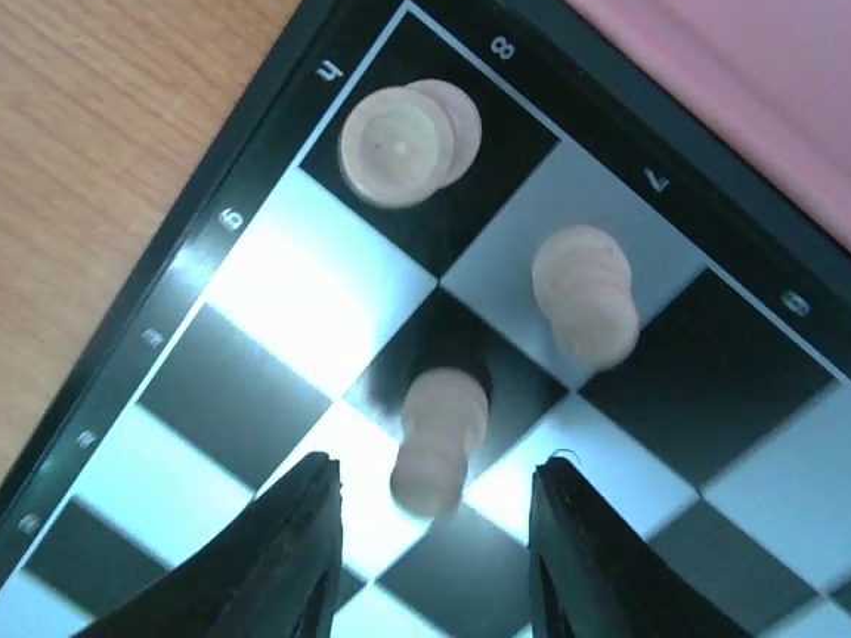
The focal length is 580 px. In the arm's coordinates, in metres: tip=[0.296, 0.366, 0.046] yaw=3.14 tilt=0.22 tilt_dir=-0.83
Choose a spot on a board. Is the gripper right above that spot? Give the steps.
Board: at (745, 439)
Where the gripper would land: (441, 487)
Error right in the picture ≈ 0.053 m
Error up in the picture ≈ 0.003 m
Picture right, in the arm's axes = (cos(yaw), sin(yaw)) = (cos(3.14), sin(3.14)) = (-1.000, 0.002)
Picture up, in the arm's axes = (-sin(yaw), cos(yaw)) = (-0.002, -1.000)
Move = error right × picture right + error up × picture up = 0.053 × (-1.000, 0.002) + 0.003 × (-0.002, -1.000) = (-0.053, -0.003) m
Target = tip + move = (0.296, 0.366) + (-0.053, -0.003) = (0.243, 0.363) m
Length of the move = √((-0.053)² + (-0.003)²) = 0.053 m
Lined up (within 0.02 m)? 0.053 ≥ 0.02, so no
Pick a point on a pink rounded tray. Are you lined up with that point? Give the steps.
Pink rounded tray: at (770, 28)
Where the gripper would land: (441, 487)
Error right in the picture ≈ 0.051 m
Error up in the picture ≈ 0.073 m
Picture right, in the arm's axes = (cos(yaw), sin(yaw)) = (cos(3.14), sin(3.14)) = (-1.000, 0.002)
Picture up, in the arm's axes = (-sin(yaw), cos(yaw)) = (-0.002, -1.000)
Move = error right × picture right + error up × picture up = 0.051 × (-1.000, 0.002) + 0.073 × (-0.002, -1.000) = (-0.051, -0.073) m
Target = tip + move = (0.296, 0.366) + (-0.051, -0.073) = (0.245, 0.293) m
Length of the move = √((-0.051)² + (-0.073)²) = 0.089 m
Lined up (within 0.02 m)? 0.089 ≥ 0.02, so no
